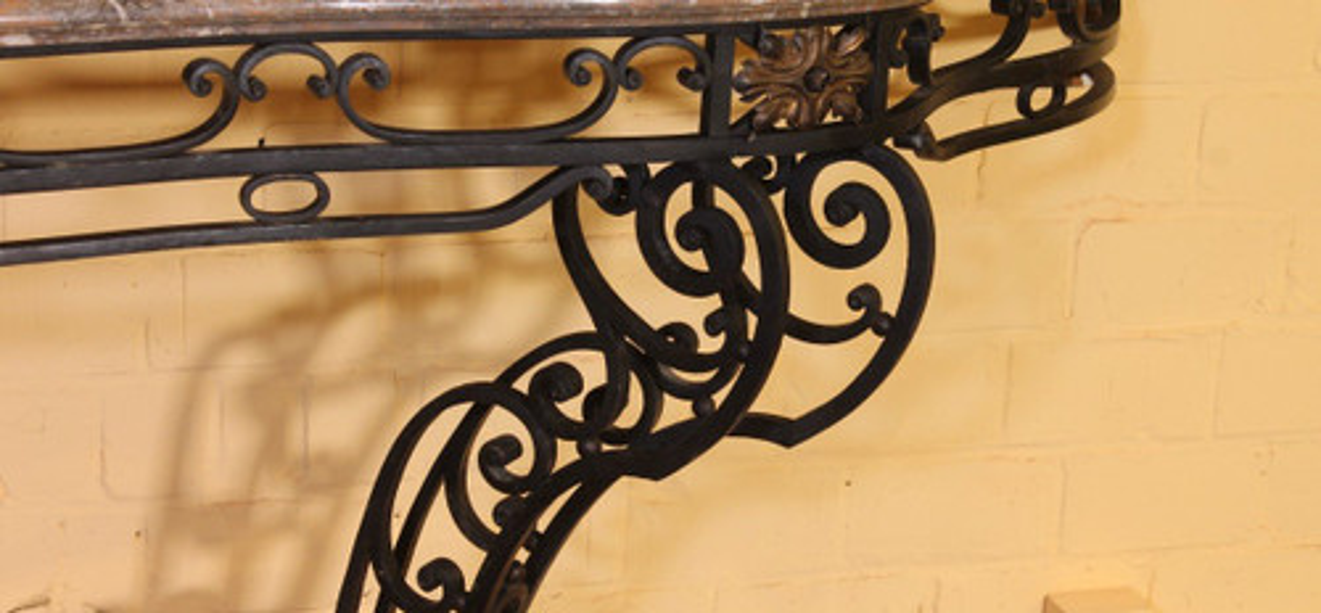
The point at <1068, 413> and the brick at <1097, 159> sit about 0.26 m from each other.
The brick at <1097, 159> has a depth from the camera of 3.12 m.
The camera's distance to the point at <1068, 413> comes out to 3.20 m.
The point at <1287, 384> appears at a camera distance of 3.26 m.
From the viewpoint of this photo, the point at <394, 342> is 2.96 m away.
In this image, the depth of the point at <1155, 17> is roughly 3.08 m.
